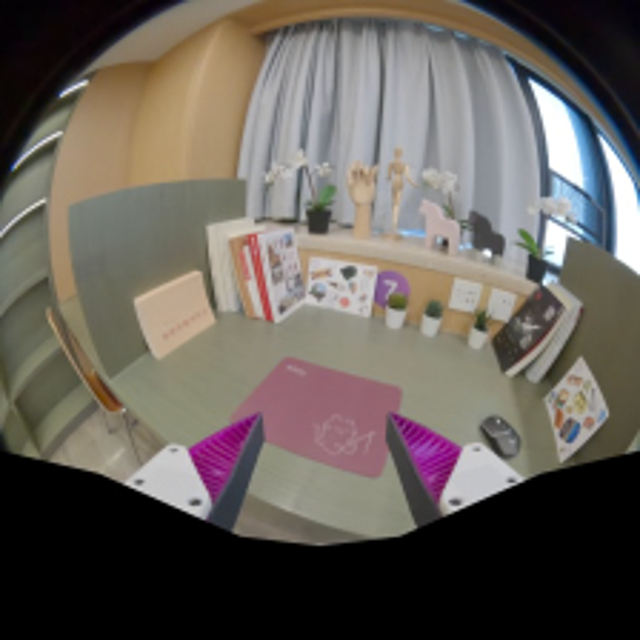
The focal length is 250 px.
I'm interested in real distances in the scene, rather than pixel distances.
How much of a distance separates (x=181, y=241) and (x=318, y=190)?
67.3 cm

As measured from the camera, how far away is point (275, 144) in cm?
97.1

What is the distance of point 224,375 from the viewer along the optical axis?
480mm

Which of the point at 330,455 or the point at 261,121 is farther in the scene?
the point at 261,121

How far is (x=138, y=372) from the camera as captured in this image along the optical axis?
449 mm

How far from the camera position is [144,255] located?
1.507ft

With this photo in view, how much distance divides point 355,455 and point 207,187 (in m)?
0.730

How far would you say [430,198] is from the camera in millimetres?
898

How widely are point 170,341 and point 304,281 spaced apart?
1.465 ft

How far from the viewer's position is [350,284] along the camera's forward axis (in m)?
0.737

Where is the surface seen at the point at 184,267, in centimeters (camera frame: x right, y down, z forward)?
(-36.6, -13.9, 59.1)

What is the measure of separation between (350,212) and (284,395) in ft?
2.586

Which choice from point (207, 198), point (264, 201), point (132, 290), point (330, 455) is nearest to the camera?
point (330, 455)

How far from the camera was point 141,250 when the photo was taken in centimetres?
44.7

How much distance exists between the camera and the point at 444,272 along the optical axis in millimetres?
624

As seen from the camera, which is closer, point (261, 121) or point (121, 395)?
point (121, 395)

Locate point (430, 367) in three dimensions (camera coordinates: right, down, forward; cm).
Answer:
(25.2, 11.1, 53.2)

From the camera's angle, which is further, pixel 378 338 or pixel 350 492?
pixel 378 338

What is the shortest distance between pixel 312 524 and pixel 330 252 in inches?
26.75

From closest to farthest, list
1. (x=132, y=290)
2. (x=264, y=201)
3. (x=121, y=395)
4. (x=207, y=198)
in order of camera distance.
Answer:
(x=121, y=395)
(x=132, y=290)
(x=207, y=198)
(x=264, y=201)

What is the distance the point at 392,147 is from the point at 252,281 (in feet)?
2.591

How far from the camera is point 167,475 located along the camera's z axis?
70mm

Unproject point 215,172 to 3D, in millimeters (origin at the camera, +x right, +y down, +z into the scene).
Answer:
(-490, -684, 947)
